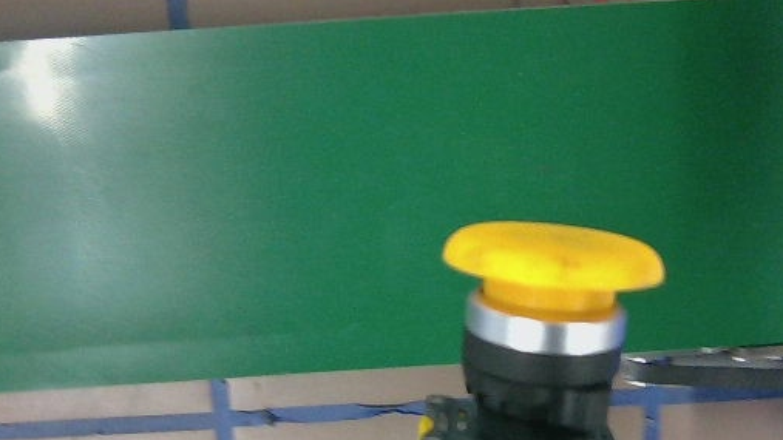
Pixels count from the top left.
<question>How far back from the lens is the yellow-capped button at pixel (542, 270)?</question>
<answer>about 5.2 inches</answer>
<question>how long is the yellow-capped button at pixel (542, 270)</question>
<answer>about 1.7 inches</answer>
